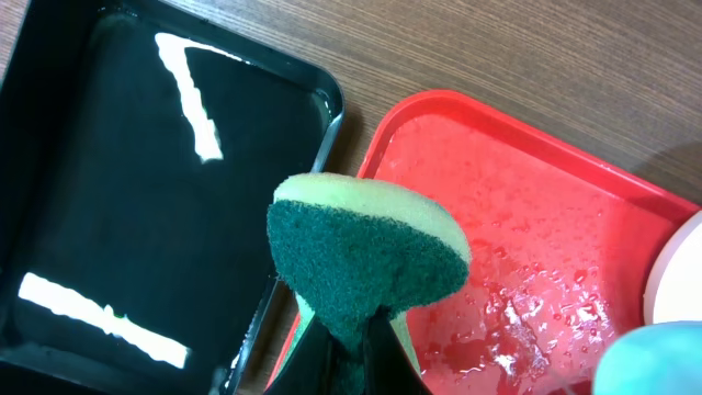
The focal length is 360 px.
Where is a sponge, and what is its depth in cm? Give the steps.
Position in the image: (369, 246)
Edges: (296, 294), (467, 243)
Apparent span = sqrt((467 - 296)**2 + (294 - 243)**2) = 178 px
Actual span ~ 4.4 cm
Depth = focal length * actual span / apparent span = 360 * 4.4 / 178 = 8.9 cm
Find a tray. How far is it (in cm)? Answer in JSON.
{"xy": [568, 224], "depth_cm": 27.1}
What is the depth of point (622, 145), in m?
0.272
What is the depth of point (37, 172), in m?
0.236
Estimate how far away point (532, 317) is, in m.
0.275
